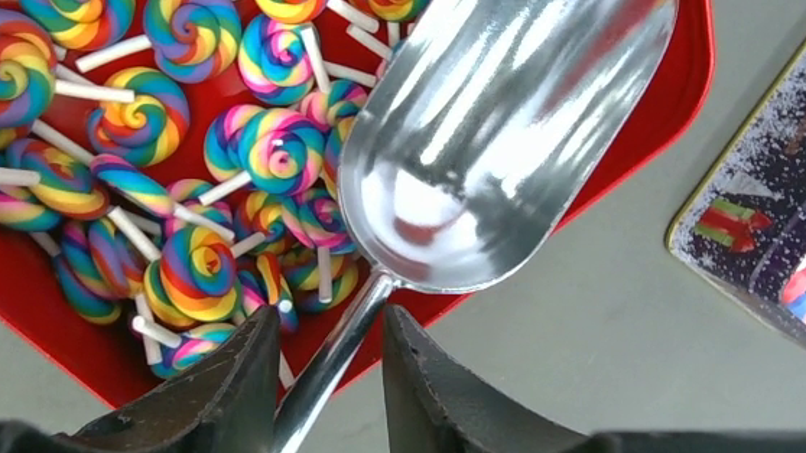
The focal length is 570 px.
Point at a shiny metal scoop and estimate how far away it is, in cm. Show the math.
Pixel: (536, 48)
Edge pixels: (350, 136), (530, 254)
Span in the image = √((530 - 350)² + (254 - 136)²) = 215 px
Physical span ≈ 5.7 cm
Distance = focal length × physical span / span in the image = 570 × 5.7 / 215 = 15.1 cm
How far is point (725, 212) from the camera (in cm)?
25.6
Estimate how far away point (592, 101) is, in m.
0.146
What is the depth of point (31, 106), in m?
0.136
